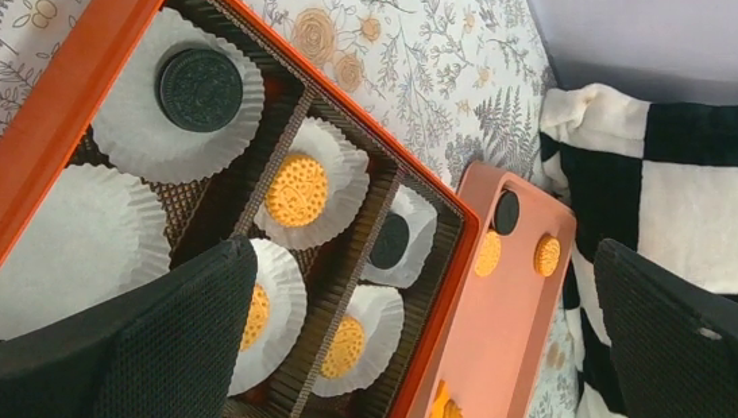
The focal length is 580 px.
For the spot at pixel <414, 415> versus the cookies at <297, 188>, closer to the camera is the cookies at <297, 188>.
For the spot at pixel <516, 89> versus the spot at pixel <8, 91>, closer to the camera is the spot at pixel <8, 91>.
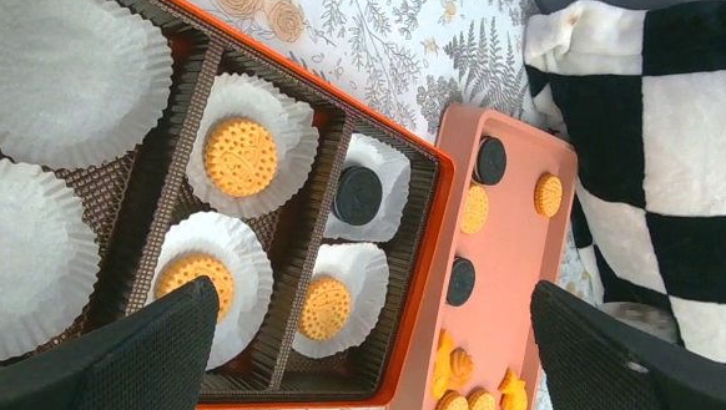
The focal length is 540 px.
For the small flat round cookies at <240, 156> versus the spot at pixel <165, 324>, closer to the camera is the spot at pixel <165, 324>.
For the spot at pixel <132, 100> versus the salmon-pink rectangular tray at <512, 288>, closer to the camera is the spot at pixel <132, 100>.
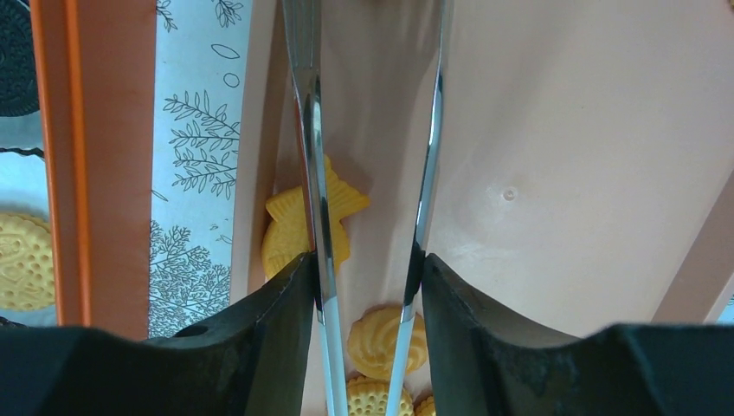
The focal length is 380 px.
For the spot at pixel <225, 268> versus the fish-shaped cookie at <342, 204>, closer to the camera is the fish-shaped cookie at <342, 204>.
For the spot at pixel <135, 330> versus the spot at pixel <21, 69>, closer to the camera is the spot at pixel <21, 69>.
